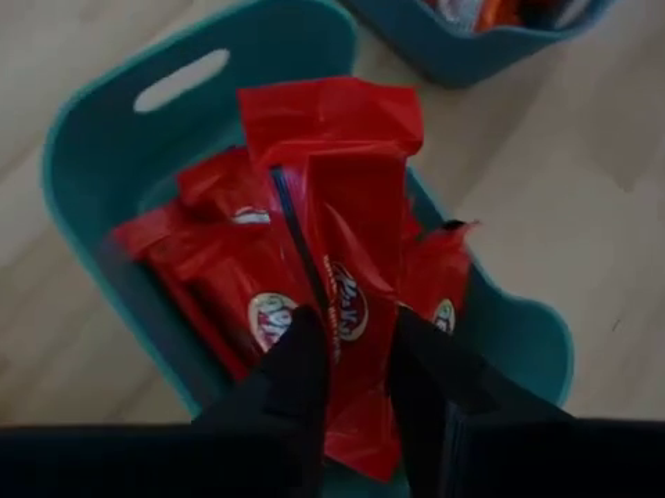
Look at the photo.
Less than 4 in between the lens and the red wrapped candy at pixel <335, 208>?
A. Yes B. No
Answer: A
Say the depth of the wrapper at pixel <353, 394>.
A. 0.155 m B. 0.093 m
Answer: B
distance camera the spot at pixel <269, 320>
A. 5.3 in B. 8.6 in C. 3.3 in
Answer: A
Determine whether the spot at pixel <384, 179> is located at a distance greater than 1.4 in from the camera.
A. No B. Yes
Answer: B
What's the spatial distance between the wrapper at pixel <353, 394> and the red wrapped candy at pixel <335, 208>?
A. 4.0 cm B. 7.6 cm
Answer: A
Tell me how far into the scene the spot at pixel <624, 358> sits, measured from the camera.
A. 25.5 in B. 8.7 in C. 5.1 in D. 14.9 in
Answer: B
